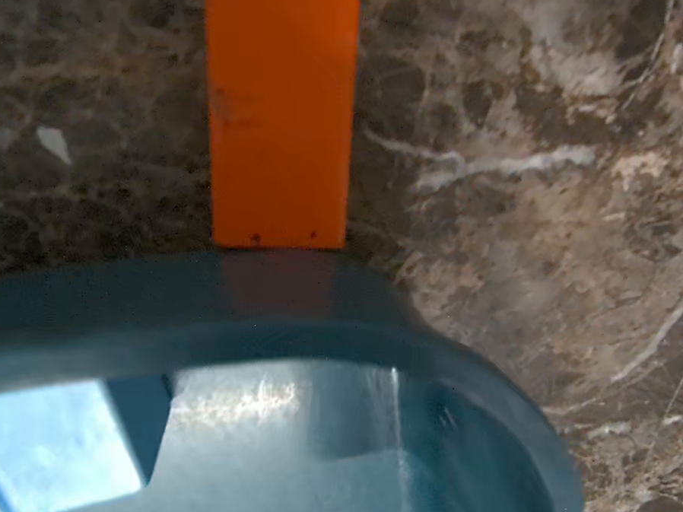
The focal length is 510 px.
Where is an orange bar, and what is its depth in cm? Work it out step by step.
Location: (281, 73)
Edges: (206, 73), (355, 75)
Size in pixels = sqrt((355 - 206)^2 + (75 - 73)^2) = 149 px
Real size: about 3.0 cm
Depth = focal length * real size / size in pixels = 510 * 3.0 / 149 = 10.3 cm
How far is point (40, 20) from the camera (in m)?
0.105
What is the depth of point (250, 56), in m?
0.101
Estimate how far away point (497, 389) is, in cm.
7.4
